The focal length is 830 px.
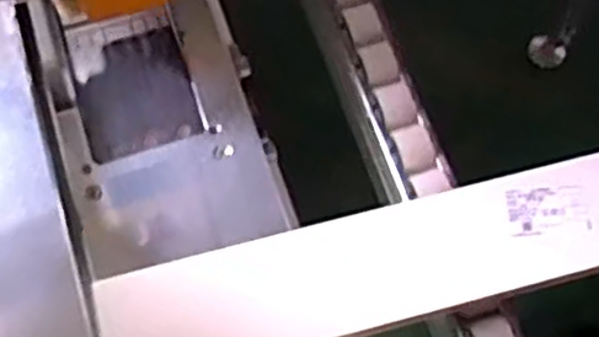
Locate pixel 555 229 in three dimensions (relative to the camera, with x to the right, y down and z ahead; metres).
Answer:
(0.169, 0.040, 0.535)

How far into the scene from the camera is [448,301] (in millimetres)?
523

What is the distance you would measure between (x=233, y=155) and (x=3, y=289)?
0.173 m

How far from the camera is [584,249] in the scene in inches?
20.70

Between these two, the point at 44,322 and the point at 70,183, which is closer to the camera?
the point at 44,322

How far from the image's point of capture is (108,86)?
0.636 metres

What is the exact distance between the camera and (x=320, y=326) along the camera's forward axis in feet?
1.718

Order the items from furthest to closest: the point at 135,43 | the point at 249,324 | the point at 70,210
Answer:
the point at 135,43 > the point at 70,210 > the point at 249,324

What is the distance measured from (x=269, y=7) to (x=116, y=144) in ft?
3.205

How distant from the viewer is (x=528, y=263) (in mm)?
527

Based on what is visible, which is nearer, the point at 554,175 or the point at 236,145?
the point at 554,175

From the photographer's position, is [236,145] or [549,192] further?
[236,145]

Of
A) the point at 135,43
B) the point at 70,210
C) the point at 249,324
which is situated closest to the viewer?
the point at 249,324

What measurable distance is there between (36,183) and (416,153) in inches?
10.35

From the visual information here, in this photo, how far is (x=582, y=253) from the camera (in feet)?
1.722

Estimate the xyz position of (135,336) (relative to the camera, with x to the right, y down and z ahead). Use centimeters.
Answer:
(-10.1, 10.5, 52.7)

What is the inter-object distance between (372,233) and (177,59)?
0.209 m

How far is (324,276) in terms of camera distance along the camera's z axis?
537 mm

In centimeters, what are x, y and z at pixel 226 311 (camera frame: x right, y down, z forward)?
(-4.5, 9.1, 53.0)

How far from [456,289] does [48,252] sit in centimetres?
26.7

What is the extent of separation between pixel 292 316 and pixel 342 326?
33 millimetres

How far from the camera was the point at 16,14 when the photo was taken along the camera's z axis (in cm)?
64.5

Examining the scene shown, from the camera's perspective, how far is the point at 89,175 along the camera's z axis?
0.602m
